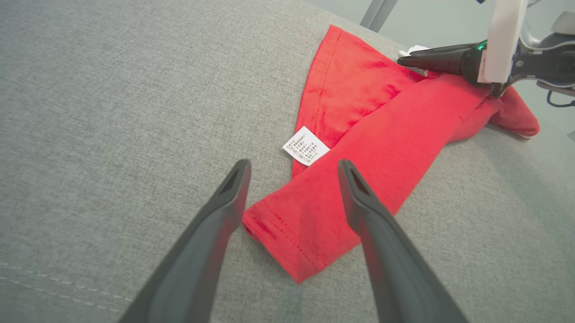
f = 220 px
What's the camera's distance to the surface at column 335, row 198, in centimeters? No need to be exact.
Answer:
It's about 15 cm away.
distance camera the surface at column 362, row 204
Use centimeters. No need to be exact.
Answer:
8 cm.
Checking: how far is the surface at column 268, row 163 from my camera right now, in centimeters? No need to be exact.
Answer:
It's 15 cm away.
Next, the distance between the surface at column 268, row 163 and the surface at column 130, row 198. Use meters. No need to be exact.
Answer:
Somewhere around 0.08 m.
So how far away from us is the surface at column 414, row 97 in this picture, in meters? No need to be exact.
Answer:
Looks like 0.21 m.
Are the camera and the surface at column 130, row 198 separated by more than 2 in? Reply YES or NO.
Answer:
YES
